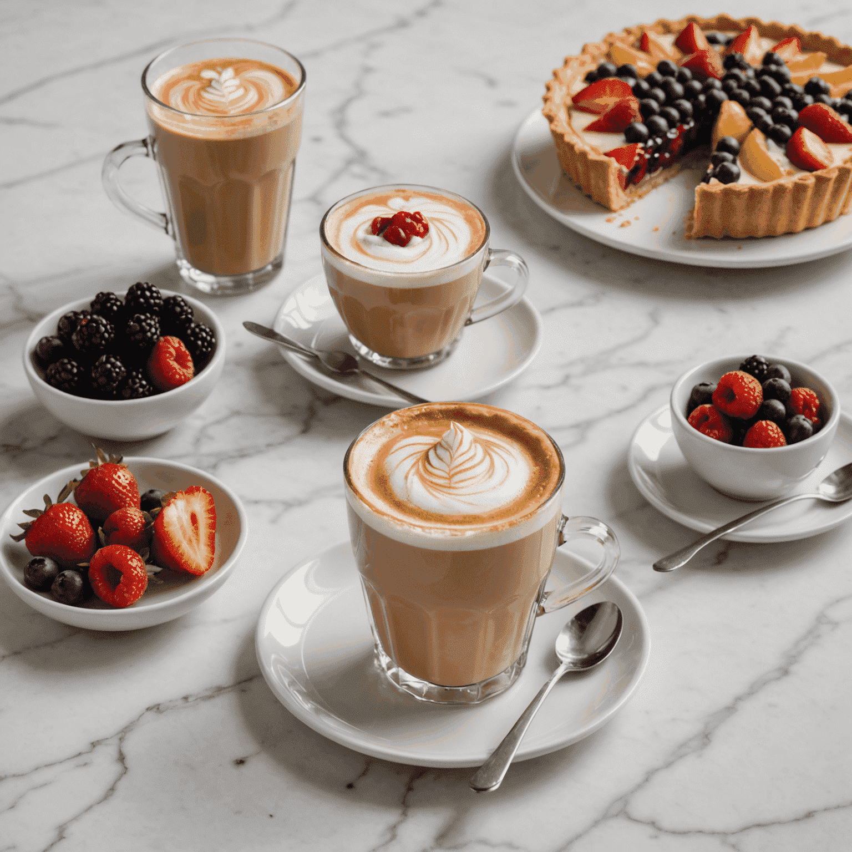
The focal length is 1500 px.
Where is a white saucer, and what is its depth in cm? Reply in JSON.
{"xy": [405, 725], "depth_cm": 62.3}
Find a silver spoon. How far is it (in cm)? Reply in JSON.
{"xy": [573, 657], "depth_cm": 63.9}
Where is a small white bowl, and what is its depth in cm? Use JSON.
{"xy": [125, 409], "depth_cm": 73.8}
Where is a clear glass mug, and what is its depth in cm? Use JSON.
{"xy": [463, 592], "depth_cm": 60.8}
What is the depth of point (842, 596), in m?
0.693
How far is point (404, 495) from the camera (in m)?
0.608
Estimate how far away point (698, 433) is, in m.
0.706
